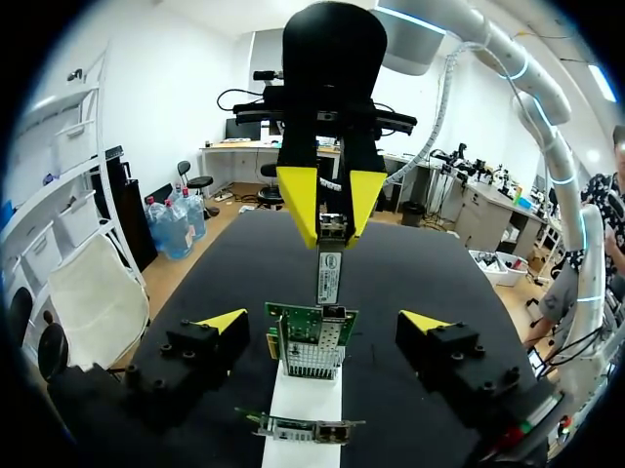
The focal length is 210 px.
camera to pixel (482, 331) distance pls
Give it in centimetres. Maybe 26.4 cm.
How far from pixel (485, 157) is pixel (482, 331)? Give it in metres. They're about 3.222 m apart.
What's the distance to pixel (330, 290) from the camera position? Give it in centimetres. Roughly 12.9 cm.
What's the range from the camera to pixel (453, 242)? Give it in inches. It's about 21.3 in away.
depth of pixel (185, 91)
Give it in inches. Roughly 59.3 in.
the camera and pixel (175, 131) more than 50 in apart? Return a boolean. true
